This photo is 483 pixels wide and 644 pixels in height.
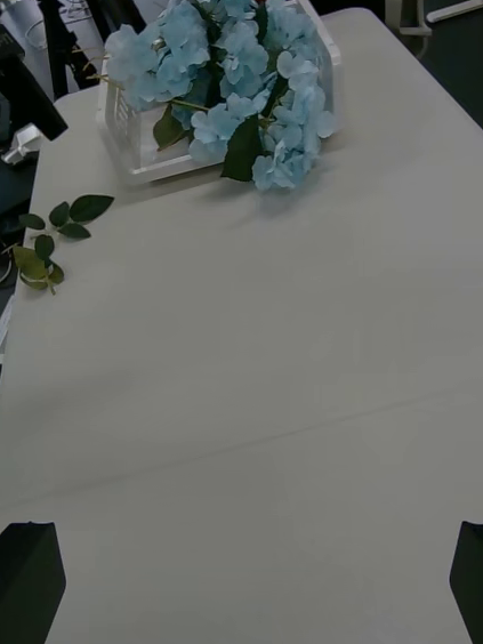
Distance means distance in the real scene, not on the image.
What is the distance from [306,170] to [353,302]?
23.2 cm

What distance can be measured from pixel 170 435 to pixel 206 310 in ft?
0.535

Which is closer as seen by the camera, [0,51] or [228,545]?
[0,51]

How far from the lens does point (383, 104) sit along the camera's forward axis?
72.8 centimetres

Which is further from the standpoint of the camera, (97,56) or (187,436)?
(97,56)

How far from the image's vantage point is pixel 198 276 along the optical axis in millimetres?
599

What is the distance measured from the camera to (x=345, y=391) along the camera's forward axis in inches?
18.29

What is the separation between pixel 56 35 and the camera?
1075 mm

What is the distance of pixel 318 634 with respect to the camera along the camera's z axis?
14.00 inches

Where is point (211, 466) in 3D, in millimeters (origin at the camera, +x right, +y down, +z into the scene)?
(-30, 144, 451)

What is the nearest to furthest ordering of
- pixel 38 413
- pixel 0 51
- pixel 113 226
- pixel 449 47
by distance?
1. pixel 0 51
2. pixel 38 413
3. pixel 113 226
4. pixel 449 47

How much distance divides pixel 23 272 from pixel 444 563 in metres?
0.635

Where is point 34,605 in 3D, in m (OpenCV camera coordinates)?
(-0.044, 0.061, 0.097)

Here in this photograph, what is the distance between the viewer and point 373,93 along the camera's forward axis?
0.752 m

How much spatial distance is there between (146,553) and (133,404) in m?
0.156

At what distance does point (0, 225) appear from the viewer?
1.944 metres

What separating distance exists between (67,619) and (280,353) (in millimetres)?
320

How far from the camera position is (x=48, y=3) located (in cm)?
103.9

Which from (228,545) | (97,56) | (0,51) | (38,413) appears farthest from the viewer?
(97,56)

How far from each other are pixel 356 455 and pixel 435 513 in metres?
0.081

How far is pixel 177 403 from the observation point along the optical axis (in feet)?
1.635

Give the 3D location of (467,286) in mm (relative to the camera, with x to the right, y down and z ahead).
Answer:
(256, -41, 502)

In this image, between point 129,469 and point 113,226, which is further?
point 113,226
